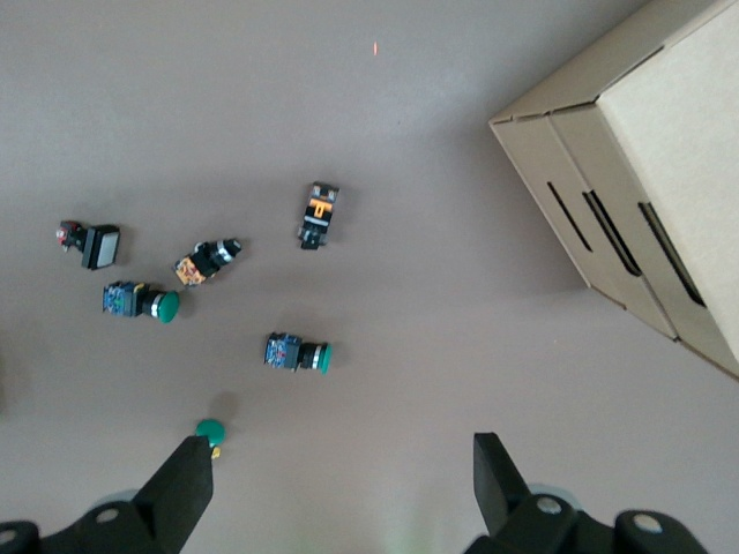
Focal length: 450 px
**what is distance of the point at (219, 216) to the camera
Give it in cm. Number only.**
52.2

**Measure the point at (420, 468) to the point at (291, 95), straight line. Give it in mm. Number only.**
512

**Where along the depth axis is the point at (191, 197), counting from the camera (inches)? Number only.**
20.3

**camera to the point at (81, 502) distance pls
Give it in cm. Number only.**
63.5

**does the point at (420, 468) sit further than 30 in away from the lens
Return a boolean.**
False

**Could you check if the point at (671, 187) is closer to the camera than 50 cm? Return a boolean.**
True

